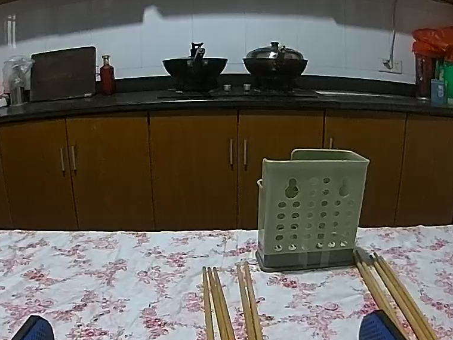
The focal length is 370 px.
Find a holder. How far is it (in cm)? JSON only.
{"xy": [305, 211], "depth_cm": 44.1}
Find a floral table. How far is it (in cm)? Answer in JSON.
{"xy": [101, 301], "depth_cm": 40.6}
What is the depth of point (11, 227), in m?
1.727
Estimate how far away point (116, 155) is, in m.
1.593
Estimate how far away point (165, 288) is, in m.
0.435
